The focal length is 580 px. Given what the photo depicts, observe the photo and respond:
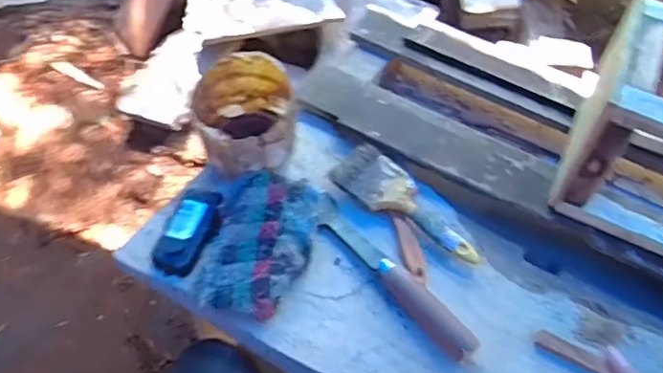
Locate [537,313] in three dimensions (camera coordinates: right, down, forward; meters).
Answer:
(0.236, 0.144, 0.654)

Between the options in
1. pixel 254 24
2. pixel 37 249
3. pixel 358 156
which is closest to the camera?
pixel 358 156

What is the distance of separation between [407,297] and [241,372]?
0.196 m

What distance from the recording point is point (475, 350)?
0.621 metres

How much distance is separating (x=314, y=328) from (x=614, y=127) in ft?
1.243

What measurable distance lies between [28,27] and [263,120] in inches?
54.71

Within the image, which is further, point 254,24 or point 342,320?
point 254,24

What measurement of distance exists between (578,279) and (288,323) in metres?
0.338

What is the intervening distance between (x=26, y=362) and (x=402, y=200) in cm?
97.8

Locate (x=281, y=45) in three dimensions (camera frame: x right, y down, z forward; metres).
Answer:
(-0.152, -0.447, 1.846)

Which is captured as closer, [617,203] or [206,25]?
[617,203]

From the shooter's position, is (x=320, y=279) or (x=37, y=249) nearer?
(x=320, y=279)

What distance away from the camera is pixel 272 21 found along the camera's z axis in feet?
5.275

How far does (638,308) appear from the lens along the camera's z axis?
2.112ft

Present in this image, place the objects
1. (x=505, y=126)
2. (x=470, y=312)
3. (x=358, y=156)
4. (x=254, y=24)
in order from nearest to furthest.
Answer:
1. (x=470, y=312)
2. (x=358, y=156)
3. (x=505, y=126)
4. (x=254, y=24)

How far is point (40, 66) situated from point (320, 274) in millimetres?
1460

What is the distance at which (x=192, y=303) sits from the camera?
0.656 meters

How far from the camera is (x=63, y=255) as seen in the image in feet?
4.688

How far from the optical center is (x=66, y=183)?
60.69 inches

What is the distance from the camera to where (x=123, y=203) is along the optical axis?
150.4 centimetres

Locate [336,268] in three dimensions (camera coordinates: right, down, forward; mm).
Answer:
(8, 94, 684)

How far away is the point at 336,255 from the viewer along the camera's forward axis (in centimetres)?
69.1

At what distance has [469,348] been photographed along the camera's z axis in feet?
2.043
